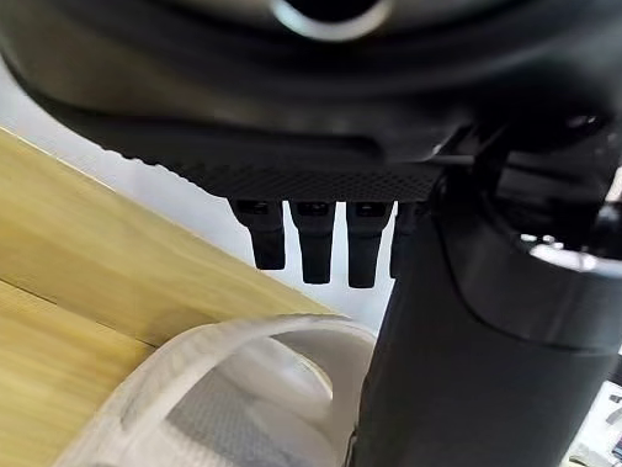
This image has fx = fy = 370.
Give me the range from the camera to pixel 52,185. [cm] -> 23.8
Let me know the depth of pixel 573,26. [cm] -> 4.2
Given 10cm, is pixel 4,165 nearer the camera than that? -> No
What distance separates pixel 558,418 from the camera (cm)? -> 5.4
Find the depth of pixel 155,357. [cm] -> 18.4
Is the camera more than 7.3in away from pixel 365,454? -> No
